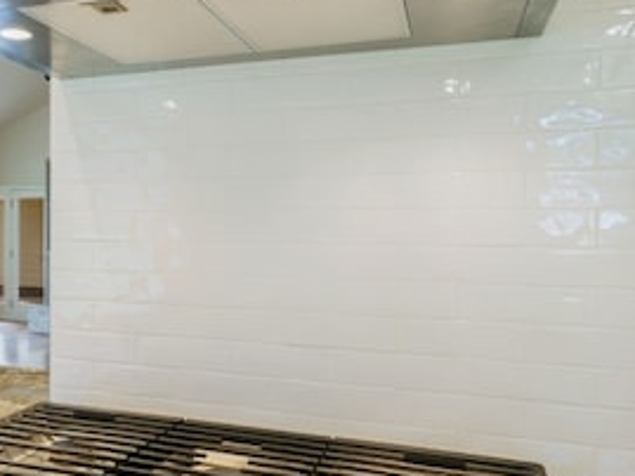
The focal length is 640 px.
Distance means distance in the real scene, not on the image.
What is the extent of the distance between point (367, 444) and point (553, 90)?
67 cm

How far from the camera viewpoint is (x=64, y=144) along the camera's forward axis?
4.45ft

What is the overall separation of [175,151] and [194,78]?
0.50ft

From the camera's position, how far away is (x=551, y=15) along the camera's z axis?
1.11 m

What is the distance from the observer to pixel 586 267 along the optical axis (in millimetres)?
1143

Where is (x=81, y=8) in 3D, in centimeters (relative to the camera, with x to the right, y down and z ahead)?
(-37, -35, 94)

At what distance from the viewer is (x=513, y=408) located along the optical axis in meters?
1.17

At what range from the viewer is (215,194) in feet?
4.23

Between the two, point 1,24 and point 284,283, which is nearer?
point 1,24

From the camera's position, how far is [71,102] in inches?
53.1

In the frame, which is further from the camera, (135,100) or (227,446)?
(135,100)

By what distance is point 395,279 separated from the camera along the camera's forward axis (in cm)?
121

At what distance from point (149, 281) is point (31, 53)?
1.68ft

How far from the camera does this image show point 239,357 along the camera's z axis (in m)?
1.28

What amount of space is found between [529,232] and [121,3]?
76 centimetres

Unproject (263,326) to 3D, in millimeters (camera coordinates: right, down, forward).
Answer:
(-118, 174, 1266)

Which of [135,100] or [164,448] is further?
[135,100]

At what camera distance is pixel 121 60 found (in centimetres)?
123

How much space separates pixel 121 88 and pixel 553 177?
0.85 meters

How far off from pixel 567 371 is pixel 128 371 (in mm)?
825

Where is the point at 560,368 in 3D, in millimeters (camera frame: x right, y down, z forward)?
(385, 217, 1151)
